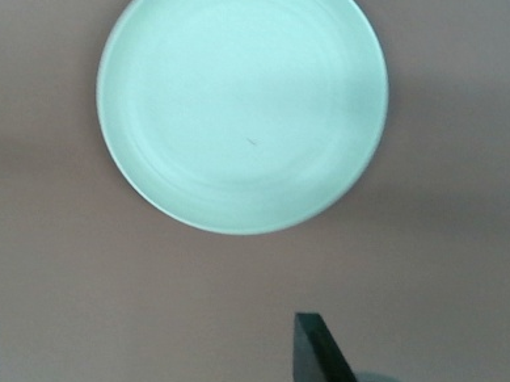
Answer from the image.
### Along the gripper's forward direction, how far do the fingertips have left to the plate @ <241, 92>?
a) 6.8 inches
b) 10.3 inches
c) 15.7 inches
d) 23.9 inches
b

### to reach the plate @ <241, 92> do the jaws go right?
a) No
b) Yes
b

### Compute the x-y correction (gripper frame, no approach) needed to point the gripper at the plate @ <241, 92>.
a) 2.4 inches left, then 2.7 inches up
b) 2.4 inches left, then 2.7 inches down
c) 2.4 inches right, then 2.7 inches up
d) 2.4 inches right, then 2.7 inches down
c

